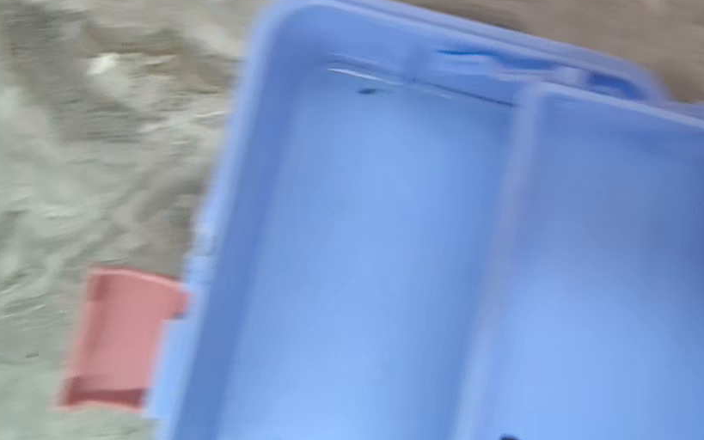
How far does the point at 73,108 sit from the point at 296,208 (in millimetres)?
119

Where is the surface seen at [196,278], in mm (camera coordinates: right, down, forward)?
(-54, 18, 206)

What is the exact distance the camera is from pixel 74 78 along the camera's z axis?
283 millimetres

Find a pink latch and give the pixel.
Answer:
(119, 340)

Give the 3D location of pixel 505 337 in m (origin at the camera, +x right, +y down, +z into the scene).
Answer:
(0.051, 0.036, 0.195)

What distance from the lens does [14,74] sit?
28.5 cm

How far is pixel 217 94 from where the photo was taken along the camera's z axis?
0.916 feet

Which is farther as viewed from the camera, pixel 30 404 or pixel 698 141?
pixel 30 404

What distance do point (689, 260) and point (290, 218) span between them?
0.165 metres

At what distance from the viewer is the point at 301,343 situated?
0.898 feet

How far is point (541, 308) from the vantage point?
19.4 cm

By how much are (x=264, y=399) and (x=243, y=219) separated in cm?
8.8

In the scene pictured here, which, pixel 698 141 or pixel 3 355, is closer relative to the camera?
pixel 698 141

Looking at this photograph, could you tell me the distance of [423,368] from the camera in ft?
0.893

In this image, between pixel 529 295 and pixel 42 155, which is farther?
pixel 42 155

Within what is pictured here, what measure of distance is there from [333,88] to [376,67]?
0.025 meters

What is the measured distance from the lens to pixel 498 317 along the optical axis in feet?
0.593

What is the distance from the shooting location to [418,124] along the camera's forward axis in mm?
271
